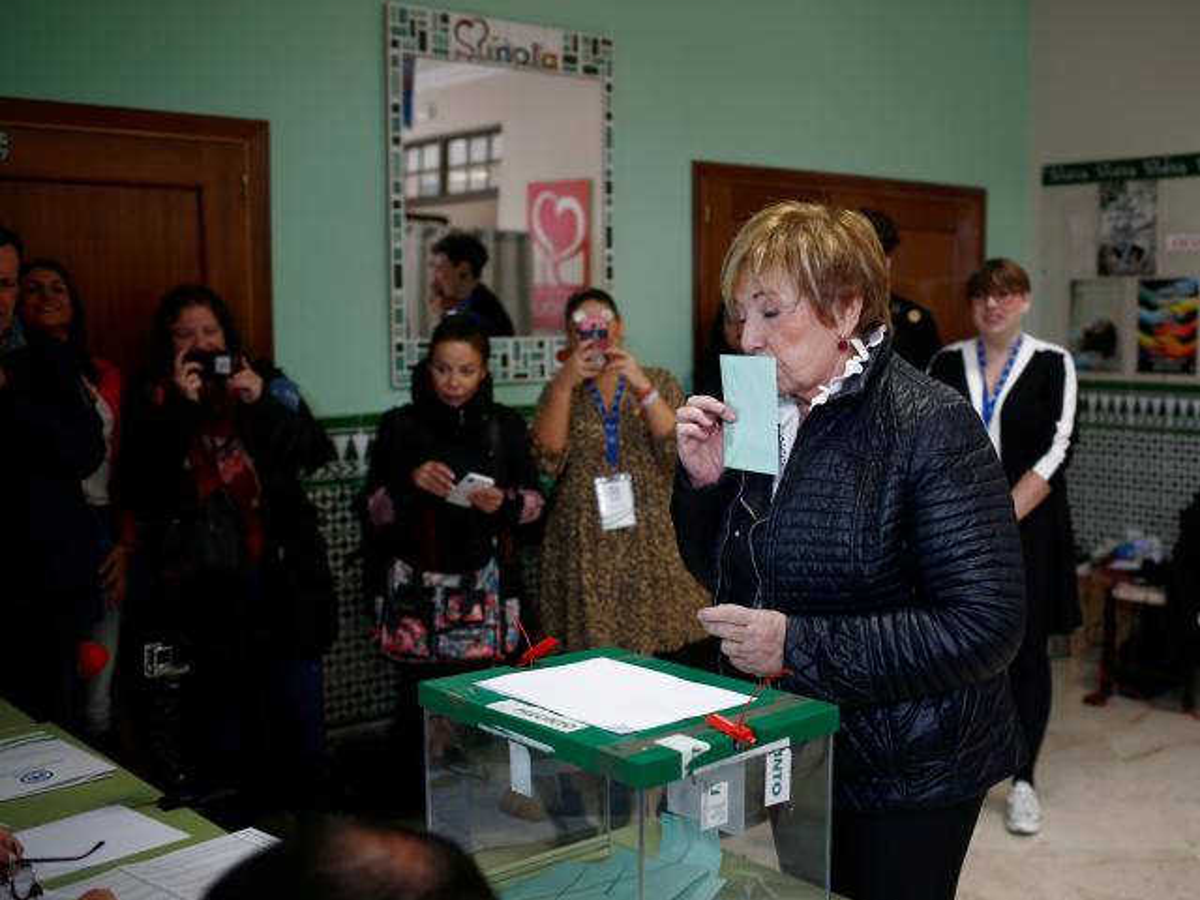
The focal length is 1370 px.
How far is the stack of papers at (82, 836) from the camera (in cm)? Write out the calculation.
Edge pixels: (35, 874), (187, 833)
Actual span ≈ 23.2 cm
Apparent span = sqrt((187 - 35)^2 + (874 - 833)^2) = 157 px
Distance = focal length * actual span / apparent span = 1370 * 23.2 / 157 = 202.4 cm
